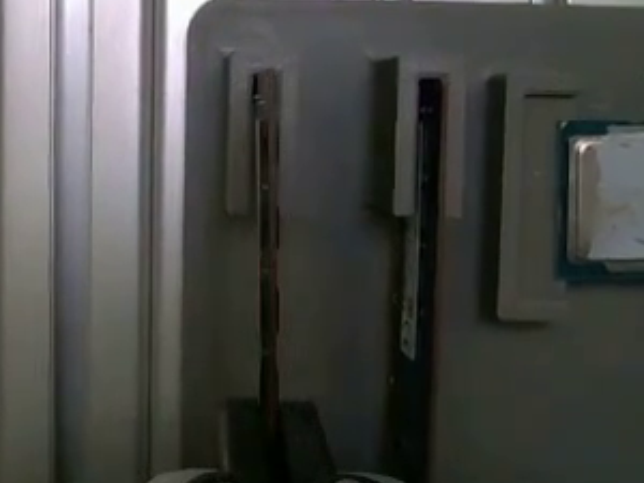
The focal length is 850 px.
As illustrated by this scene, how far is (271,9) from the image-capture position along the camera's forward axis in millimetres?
196

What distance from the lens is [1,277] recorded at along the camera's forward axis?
20.3 centimetres

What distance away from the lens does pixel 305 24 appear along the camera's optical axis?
0.647ft

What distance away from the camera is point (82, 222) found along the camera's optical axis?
204 mm

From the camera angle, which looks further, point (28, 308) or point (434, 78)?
point (28, 308)

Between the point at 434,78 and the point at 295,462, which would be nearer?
the point at 295,462

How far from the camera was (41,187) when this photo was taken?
202mm

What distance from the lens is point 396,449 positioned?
0.212 metres

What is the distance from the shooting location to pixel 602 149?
201 mm

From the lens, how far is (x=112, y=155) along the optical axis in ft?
0.667

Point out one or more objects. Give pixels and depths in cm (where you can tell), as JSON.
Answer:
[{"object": "ram", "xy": [265, 243]}, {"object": "processor", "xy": [636, 198], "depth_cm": 20.5}, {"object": "grey holder", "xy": [335, 35], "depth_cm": 19.8}]

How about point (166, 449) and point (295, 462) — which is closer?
point (295, 462)

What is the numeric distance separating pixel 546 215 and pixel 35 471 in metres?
0.139

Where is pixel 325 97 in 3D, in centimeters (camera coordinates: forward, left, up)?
(19.9, -0.1, 3.4)

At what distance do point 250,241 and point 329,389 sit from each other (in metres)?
0.041

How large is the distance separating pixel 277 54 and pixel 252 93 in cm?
1.4

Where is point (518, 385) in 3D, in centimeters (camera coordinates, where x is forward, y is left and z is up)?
(21.9, -4.7, -3.5)

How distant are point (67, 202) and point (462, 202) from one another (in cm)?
9.5
